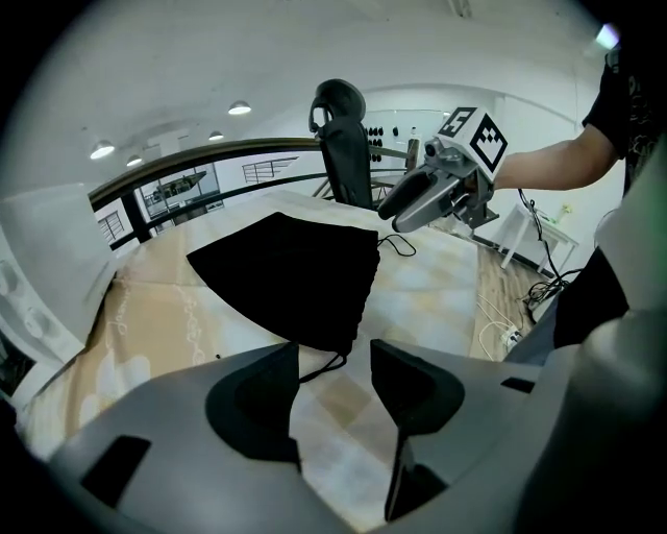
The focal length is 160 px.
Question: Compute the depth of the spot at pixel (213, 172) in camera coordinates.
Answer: approx. 4627 millimetres

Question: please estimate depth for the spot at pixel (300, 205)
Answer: approx. 477 millimetres

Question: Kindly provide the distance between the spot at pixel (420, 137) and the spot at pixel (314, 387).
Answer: approx. 2841 millimetres

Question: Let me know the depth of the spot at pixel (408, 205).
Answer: approx. 178 millimetres

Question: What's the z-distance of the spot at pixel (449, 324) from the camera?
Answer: approx. 144 millimetres

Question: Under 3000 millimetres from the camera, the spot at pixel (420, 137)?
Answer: yes

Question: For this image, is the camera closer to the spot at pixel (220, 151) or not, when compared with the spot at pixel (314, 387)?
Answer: no

